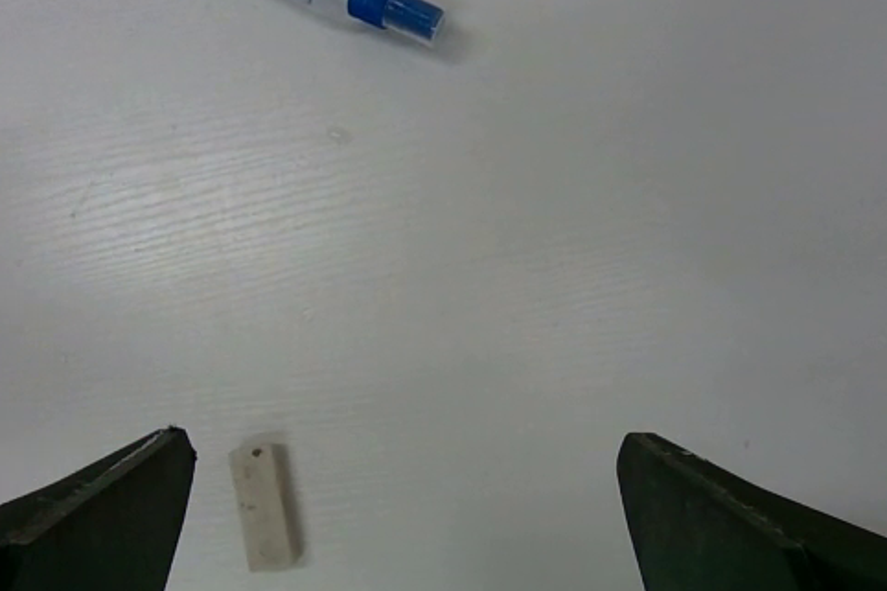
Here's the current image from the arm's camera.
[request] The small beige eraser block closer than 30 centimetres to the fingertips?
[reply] Yes
